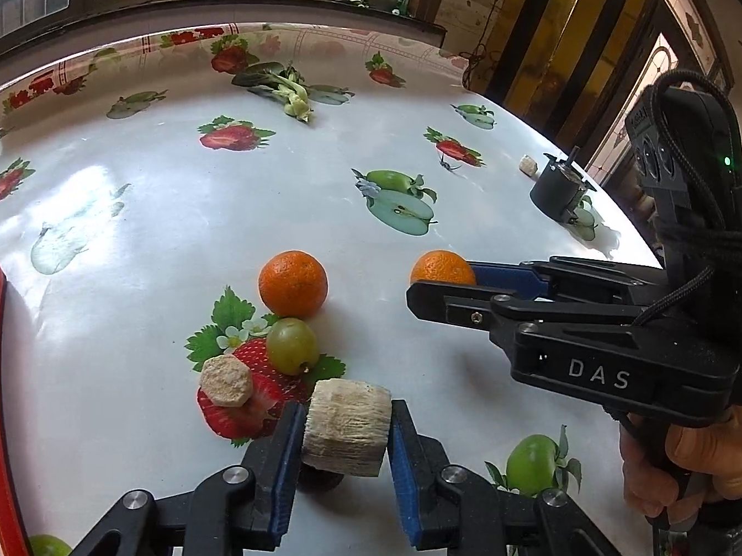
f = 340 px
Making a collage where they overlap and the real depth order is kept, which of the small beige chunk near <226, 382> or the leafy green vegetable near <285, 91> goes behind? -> The leafy green vegetable.
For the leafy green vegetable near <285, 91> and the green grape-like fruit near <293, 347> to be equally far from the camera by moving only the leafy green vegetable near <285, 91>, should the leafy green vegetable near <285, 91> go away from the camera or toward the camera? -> Toward the camera.
